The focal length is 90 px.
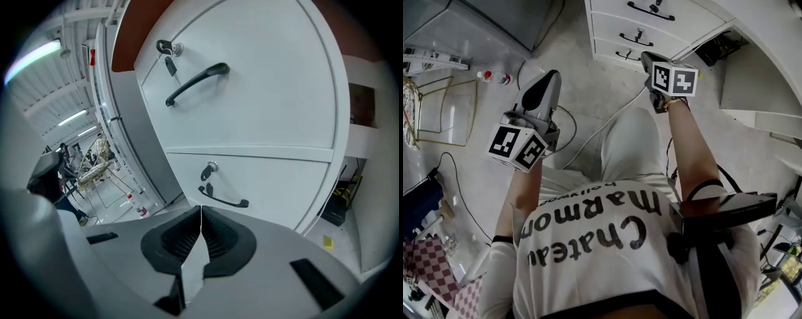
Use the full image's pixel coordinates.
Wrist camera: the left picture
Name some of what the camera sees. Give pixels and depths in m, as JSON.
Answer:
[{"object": "small round metal lock", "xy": [213, 165], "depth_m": 0.149}]

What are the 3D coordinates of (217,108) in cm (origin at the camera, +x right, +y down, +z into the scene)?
(1.9, -5.9, 10.2)

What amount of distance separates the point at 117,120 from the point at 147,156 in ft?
0.871

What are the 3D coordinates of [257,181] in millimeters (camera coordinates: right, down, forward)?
(75, 29, 112)

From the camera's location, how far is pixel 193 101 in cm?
11.6

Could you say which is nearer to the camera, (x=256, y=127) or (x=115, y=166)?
(x=256, y=127)

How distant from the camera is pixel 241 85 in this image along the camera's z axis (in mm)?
73

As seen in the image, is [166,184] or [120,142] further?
[166,184]

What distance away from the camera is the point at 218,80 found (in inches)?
3.28

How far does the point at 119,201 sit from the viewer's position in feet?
2.872

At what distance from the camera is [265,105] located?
70mm

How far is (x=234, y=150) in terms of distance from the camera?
11.5 cm

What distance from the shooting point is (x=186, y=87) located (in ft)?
0.320

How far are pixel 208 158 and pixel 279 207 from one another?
132mm

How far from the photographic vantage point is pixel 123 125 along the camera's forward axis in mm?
410

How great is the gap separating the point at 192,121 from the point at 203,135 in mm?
27

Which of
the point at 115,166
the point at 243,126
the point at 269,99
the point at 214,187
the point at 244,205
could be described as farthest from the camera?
the point at 115,166

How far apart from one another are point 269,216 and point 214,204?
0.410 feet
